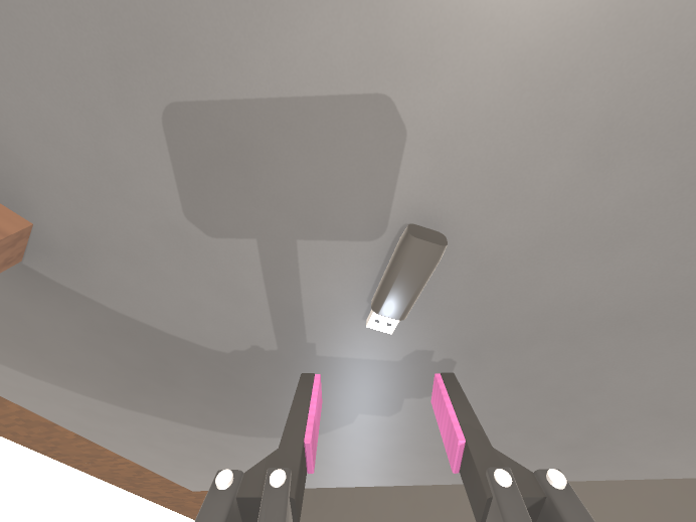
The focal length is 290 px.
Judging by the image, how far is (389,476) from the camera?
243 millimetres

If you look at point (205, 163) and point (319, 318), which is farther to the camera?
point (319, 318)

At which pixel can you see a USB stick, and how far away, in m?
[405,277], 0.102 m

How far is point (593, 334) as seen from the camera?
119mm

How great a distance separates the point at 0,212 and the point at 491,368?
8.94 inches

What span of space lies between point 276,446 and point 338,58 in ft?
0.877

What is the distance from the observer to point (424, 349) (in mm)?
139

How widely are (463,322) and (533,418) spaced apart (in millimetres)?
92

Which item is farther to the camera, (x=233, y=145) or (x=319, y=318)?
(x=319, y=318)

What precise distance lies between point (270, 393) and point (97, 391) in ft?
0.476

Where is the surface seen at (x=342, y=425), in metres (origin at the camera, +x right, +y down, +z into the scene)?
(-0.004, 0.114, 0.199)

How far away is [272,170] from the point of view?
0.096 m

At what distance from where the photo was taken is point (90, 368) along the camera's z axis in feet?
0.654

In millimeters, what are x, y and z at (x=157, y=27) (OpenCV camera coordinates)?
(-51, -62, 77)

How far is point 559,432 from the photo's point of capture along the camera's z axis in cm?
16.7

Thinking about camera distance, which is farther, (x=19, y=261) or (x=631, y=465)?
(x=631, y=465)

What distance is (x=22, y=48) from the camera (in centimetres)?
8.4

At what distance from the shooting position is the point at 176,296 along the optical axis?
0.141 metres
